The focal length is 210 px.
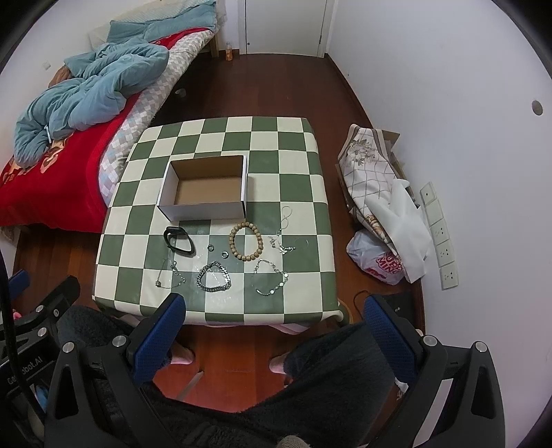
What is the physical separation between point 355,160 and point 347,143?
0.113m

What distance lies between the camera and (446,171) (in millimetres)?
604

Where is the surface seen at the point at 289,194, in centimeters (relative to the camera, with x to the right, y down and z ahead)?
(3.6, -9.2, 48.8)

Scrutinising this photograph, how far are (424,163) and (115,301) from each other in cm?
119.1

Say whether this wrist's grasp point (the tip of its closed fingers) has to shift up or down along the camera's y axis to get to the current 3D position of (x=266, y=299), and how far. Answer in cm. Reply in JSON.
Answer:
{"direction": "down", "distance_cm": 9.0}

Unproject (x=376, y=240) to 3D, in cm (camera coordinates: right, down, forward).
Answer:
(40.7, 2.4, 78.6)

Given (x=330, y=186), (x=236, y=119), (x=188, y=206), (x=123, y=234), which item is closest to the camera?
(x=188, y=206)

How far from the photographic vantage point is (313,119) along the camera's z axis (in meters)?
1.268

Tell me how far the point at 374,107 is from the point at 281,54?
4.912ft

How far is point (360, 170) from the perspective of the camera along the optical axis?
2.641 feet

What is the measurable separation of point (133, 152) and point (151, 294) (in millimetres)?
455

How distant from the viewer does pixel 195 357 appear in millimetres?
712

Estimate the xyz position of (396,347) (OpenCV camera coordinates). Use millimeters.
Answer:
(52, 48, 70)

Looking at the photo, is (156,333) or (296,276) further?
(296,276)

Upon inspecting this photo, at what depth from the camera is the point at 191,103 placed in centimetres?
129.8

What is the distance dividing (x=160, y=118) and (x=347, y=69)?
1.580m

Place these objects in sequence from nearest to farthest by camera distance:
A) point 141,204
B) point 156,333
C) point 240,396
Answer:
1. point 156,333
2. point 141,204
3. point 240,396

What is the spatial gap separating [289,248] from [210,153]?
33.2cm

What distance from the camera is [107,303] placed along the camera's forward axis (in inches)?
14.26

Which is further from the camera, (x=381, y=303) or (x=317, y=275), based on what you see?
(x=317, y=275)

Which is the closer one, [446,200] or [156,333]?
[156,333]

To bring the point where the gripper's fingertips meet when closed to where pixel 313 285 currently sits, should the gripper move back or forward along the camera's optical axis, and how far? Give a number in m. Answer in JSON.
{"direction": "forward", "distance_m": 0.282}

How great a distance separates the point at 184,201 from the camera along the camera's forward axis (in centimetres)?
46.8

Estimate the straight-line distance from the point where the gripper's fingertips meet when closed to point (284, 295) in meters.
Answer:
0.285

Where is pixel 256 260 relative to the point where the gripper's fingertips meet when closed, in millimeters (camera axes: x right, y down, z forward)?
(-38, 16, 297)

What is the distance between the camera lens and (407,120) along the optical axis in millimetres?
797

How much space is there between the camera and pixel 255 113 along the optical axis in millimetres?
1259
